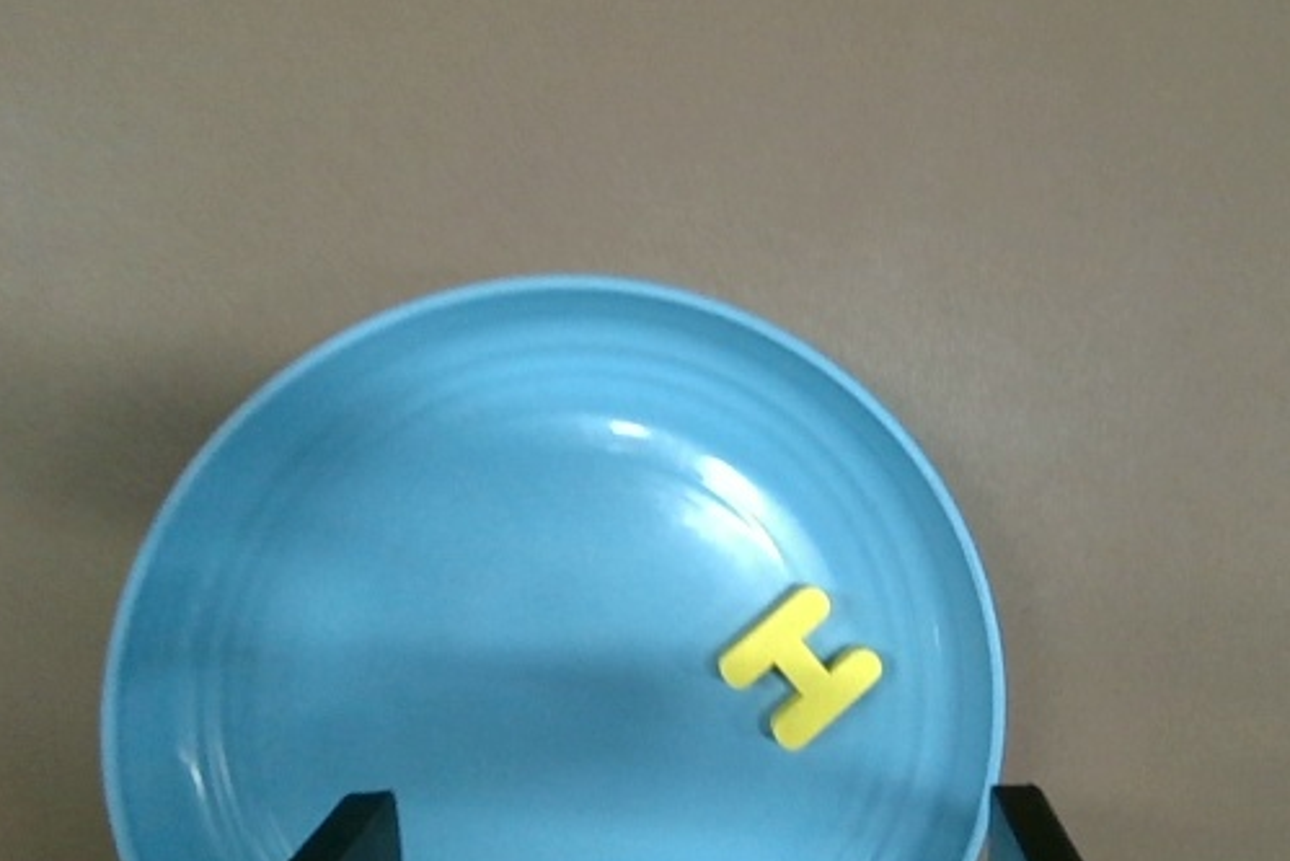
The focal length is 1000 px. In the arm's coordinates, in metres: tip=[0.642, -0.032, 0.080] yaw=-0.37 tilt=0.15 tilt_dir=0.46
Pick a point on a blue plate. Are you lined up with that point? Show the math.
Blue plate: pixel (456, 575)
Spot straight below the gripper: (682, 683)
Offset right in the image ≈ -0.053 m
Offset up in the image ≈ 0.028 m
Image right, in the arm's axes = (cos(yaw), sin(yaw)) = (cos(-0.37), sin(-0.37)) = (0.932, -0.362)
Image up, in the arm's axes = (-sin(yaw), cos(yaw)) = (0.362, 0.932)
Move = offset right × image right + offset up × image up = -0.053 × (0.932, -0.362) + 0.028 × (0.362, 0.932) = (-0.039, 0.045) m
New position = tip + move = (0.642, -0.032) + (-0.039, 0.045) = (0.603, 0.013) m
Length of the move = √((-0.039)² + 0.045²) = 0.060 m
Lined up (within 0.02 m)? 0.060 ≥ 0.02, so no
